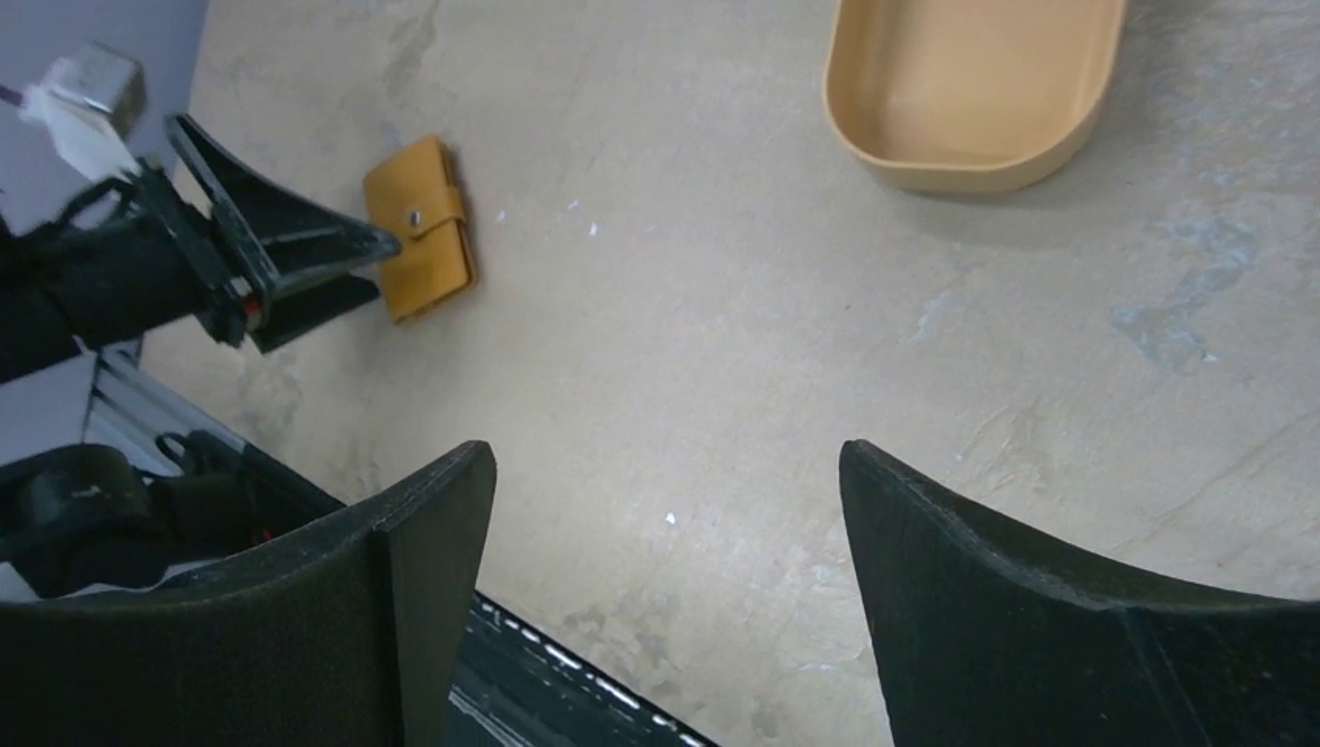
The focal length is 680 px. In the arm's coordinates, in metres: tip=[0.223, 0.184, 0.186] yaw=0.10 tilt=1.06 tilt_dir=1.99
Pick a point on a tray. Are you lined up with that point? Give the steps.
Tray: at (964, 78)
Spot straight below the gripper: (867, 444)
Offset right in the image: about 0.048 m
Offset up in the image: about 0.154 m
Image right, in the arm's axes = (cos(yaw), sin(yaw)) = (cos(0.10), sin(0.10)) = (0.995, 0.100)
Image up, in the arm's axes = (-sin(yaw), cos(yaw)) = (-0.100, 0.995)
Move = offset right * image right + offset up * image up = 0.048 * (0.995, 0.100) + 0.154 * (-0.100, 0.995) = (0.032, 0.158) m
Target = tip + move = (0.223, 0.184) + (0.032, 0.158) = (0.255, 0.342) m
Distance to move = sqrt(0.032^2 + 0.158^2) = 0.161 m
Lined up (within 0.02 m)? 0.161 >= 0.02, so no
